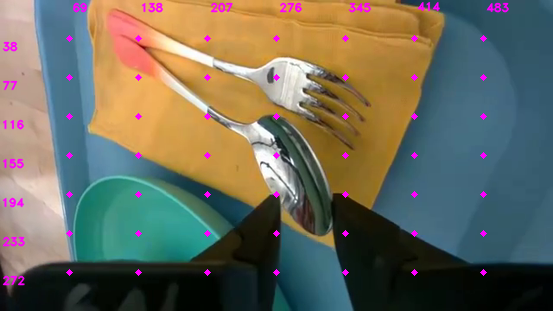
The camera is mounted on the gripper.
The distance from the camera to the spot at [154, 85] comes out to 18.3 cm.
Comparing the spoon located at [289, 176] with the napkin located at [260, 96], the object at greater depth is the napkin.
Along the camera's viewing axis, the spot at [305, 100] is 12.9 cm out.
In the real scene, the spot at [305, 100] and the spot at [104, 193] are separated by 18.4 cm, point to point.
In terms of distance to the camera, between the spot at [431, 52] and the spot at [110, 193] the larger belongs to the spot at [110, 193].
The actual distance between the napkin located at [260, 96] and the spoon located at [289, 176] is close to 5.5 cm.
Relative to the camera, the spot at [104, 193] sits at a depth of 22.0 cm.
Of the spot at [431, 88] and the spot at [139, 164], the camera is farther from the spot at [139, 164].
